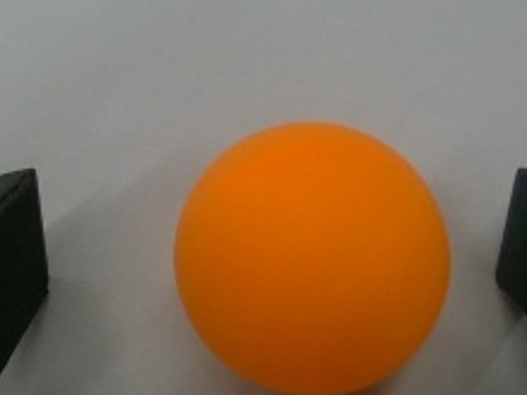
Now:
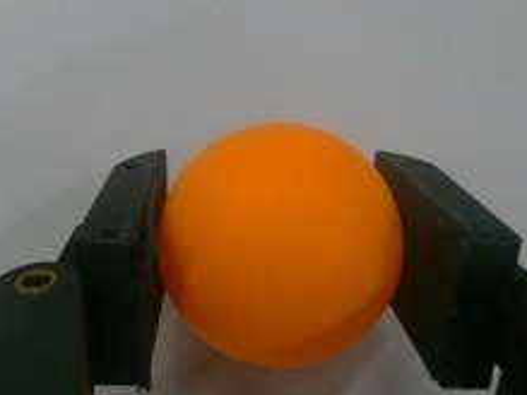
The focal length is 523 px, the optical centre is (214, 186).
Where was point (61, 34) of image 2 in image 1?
[64, 12]
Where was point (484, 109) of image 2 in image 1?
out of view
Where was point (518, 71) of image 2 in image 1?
out of view
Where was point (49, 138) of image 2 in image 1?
[49, 133]
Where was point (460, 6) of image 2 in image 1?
out of view
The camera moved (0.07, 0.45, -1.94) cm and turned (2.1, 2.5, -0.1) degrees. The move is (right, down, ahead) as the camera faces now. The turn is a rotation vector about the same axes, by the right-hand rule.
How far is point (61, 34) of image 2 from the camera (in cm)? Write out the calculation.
Match in image 1: (64, 12)
Lens distortion: small
Corrected for the turn = (64, 12) rotated by (-2.1, -2.5, 0.1) degrees = (41, 31)
Shift in x = 41 - 61 = -20 px
Pixels from centre = 41 - 214 = -173 px
Depth = (focal length * move right - pixels from centre * move ahead) / shift = (523 * 0.07 - (-173) * (-1.94)) / (-20) = (36.61 - 335.62) / (-20) = -299.01 / (-20) = 15.0 cm
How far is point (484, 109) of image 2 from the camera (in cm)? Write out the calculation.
Match in image 1: out of view, so can't triangulate
Depth ≈ 13.7 cm
